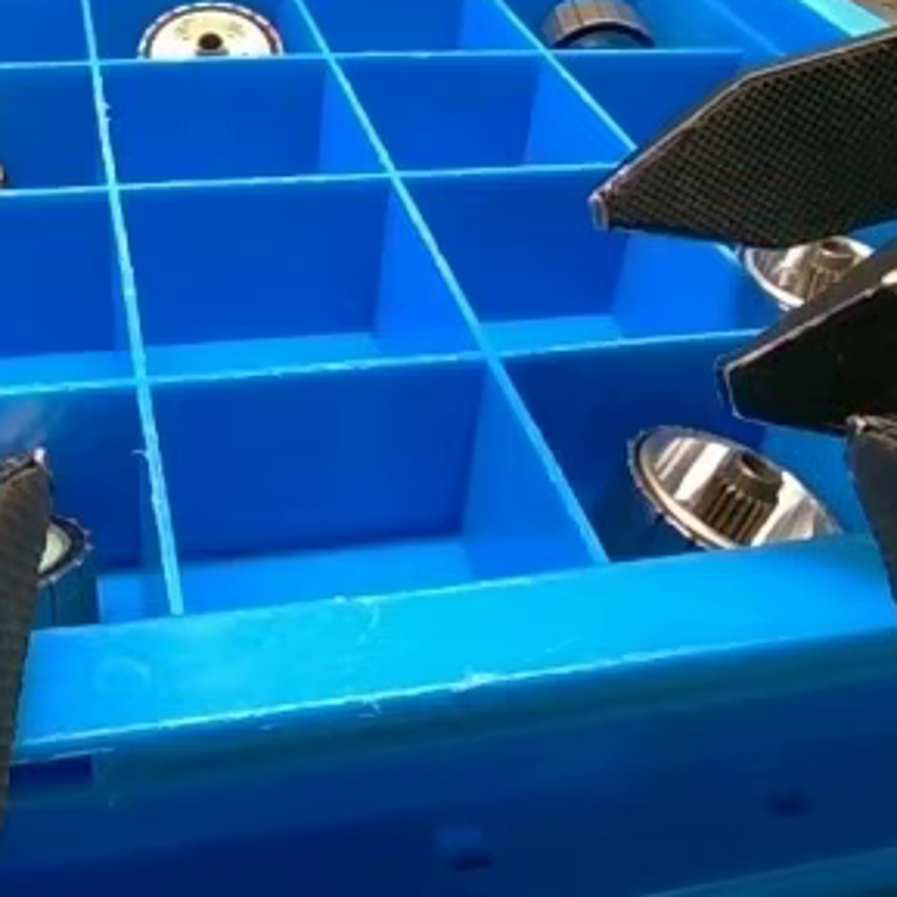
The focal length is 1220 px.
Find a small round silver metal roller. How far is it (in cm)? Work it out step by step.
Pixel: (212, 29)
Edge pixels: (143, 34), (273, 29)
Span in pixels = sqrt((273 - 143)^2 + (34 - 29)^2) = 130 px
Physical span: about 3.0 cm
Depth = focal length * physical span / span in pixels = 1220 * 3.0 / 130 = 28.2 cm
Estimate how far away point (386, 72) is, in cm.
26.2
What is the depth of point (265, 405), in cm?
17.7
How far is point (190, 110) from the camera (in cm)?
25.4
